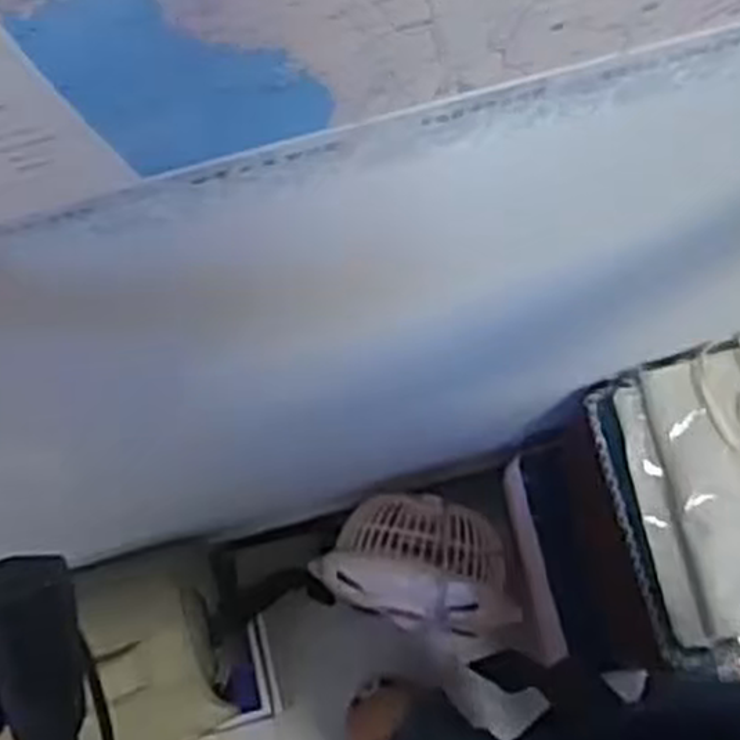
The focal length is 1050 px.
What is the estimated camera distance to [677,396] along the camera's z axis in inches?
37.17

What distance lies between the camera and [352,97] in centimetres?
33.0

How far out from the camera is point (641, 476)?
3.121 ft

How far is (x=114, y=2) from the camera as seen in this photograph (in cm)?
25.0

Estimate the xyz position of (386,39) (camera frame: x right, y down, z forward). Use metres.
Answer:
(0.005, -0.098, 0.298)

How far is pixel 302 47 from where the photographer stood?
0.948 ft

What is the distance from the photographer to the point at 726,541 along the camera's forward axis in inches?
36.23

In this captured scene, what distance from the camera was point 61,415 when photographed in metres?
0.76

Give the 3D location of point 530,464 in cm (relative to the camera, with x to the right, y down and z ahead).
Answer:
(18.3, 10.0, 121.3)

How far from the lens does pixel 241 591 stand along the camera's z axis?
139.6cm

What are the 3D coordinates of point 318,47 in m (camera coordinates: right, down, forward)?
(-0.015, -0.093, 0.291)

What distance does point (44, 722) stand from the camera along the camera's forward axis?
416 millimetres
